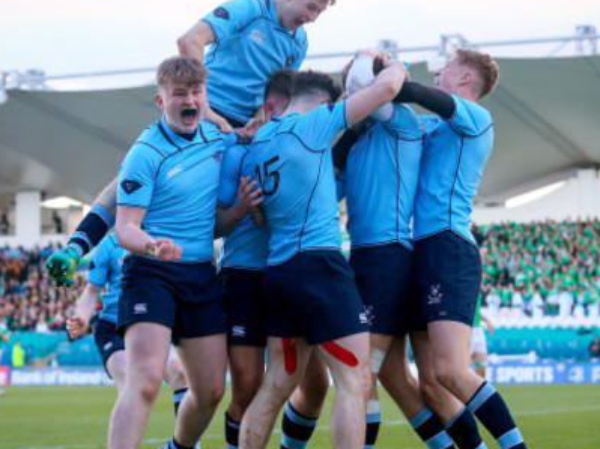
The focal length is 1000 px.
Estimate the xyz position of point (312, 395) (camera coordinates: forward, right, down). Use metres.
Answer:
(5.87, 0.07, 1.01)

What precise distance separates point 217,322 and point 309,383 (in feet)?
2.67

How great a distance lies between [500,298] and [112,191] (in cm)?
2800

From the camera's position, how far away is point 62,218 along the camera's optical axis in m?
49.7

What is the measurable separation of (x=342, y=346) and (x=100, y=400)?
16.4 meters

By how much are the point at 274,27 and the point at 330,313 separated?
2116mm

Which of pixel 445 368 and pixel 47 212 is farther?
pixel 47 212

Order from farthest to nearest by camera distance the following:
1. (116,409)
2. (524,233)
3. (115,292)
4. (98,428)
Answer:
(524,233), (98,428), (115,292), (116,409)

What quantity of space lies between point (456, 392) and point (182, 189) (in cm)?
183

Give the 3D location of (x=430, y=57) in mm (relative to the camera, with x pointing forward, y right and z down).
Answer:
(31955, 4152, -5291)

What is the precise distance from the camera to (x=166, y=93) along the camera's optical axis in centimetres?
533

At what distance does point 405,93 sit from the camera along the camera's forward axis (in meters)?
5.30

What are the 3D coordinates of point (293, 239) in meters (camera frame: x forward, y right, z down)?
(5.24, -0.03, 0.08)

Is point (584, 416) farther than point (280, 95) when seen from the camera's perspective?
Yes

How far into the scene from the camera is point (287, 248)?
5.25 metres

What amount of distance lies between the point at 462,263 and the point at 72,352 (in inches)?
1111

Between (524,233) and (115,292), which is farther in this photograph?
(524,233)

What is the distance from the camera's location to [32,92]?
36.8 m

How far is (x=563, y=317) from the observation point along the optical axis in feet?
101

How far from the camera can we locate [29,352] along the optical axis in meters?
32.9

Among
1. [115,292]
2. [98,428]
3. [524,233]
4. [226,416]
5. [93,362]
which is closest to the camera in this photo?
[226,416]

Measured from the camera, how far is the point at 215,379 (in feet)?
17.7

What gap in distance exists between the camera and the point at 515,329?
95.9ft
